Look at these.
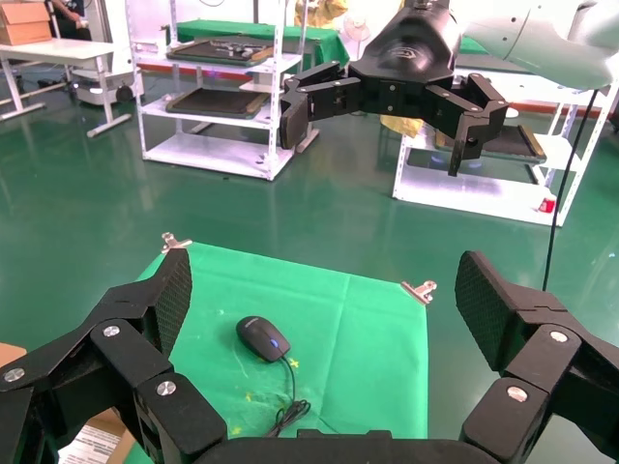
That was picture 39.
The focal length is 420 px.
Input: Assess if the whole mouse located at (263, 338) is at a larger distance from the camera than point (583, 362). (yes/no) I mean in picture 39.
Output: yes
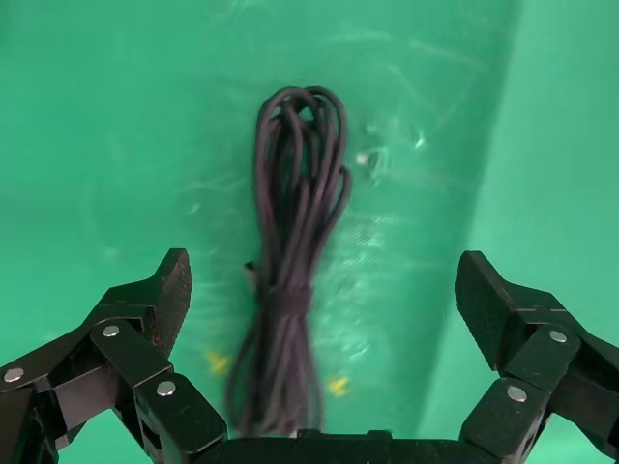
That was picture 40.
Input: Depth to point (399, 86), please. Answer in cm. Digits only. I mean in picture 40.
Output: 19.5
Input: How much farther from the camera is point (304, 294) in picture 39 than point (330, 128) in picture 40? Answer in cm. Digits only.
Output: 64.0
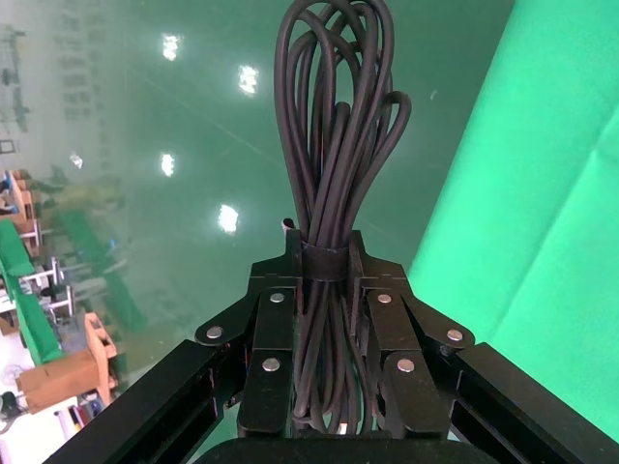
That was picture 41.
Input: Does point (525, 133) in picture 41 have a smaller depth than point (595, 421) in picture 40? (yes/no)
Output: no
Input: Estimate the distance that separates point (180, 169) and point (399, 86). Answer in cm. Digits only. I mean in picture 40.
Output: 11.2
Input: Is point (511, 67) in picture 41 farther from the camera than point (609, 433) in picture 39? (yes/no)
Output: yes
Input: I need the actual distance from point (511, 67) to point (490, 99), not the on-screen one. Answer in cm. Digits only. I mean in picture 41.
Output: 3.1
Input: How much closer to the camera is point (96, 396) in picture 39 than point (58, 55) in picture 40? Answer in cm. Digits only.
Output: 9.8
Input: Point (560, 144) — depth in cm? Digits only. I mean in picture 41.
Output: 35.8
